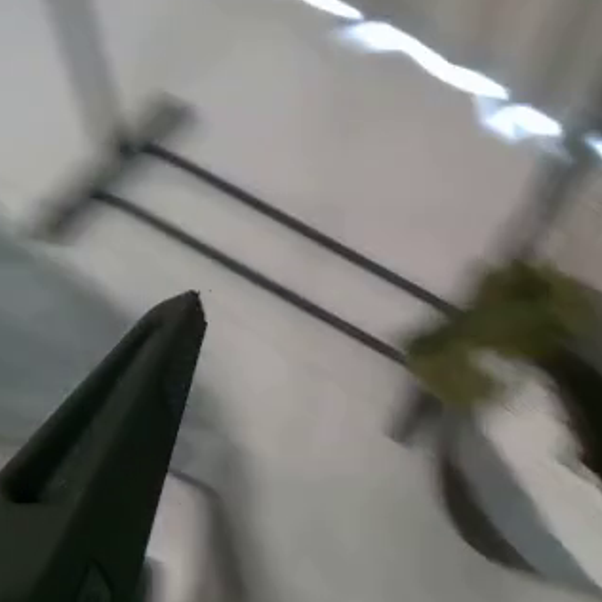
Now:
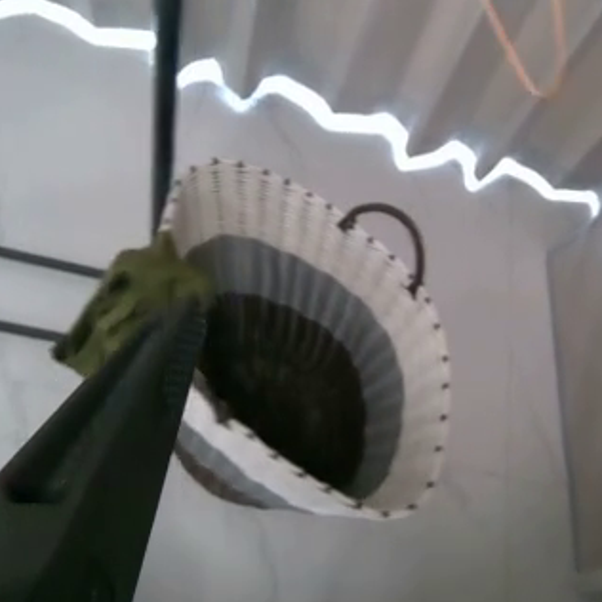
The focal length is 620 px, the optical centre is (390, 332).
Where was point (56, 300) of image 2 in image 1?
[364, 301]
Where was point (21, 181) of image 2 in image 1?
[359, 188]
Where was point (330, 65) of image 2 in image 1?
out of view
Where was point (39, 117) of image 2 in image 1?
[385, 136]
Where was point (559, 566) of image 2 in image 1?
out of view
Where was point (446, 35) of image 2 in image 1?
out of view
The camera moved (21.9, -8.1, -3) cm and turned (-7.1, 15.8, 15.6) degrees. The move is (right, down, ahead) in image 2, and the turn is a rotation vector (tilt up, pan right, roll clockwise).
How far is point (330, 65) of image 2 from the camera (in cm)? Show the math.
Same point in image 1: out of view, so can't triangulate
Estimated depth ≈ 139.3 cm
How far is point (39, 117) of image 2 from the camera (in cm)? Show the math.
Same point in image 1: (385, 136)
Lens distortion: too large to triangulate
Estimated depth ≈ 125.8 cm
